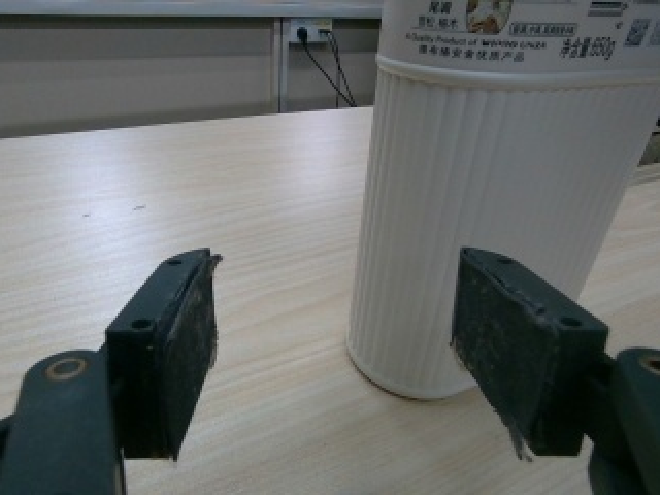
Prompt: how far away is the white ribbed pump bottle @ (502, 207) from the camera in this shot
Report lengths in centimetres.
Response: Estimated at 13.4 centimetres.

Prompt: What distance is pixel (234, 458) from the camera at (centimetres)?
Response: Around 14.2 centimetres.

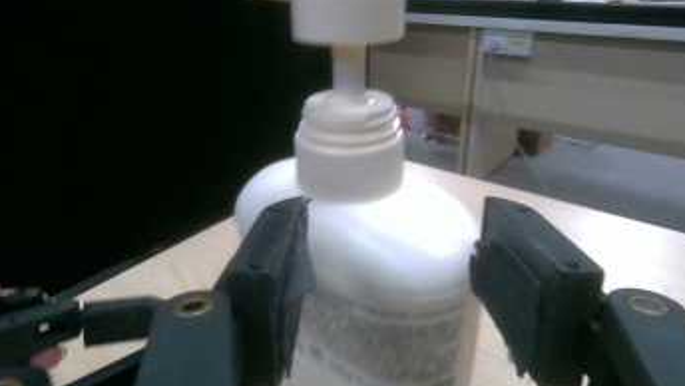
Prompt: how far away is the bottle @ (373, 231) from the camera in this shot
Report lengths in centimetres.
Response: Estimated at 13.7 centimetres.

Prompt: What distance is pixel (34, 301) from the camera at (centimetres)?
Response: Around 21.7 centimetres.

